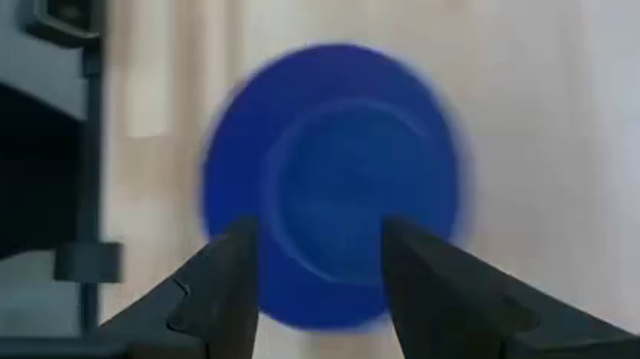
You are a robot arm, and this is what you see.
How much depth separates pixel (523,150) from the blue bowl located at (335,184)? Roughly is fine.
approximately 0.04 m
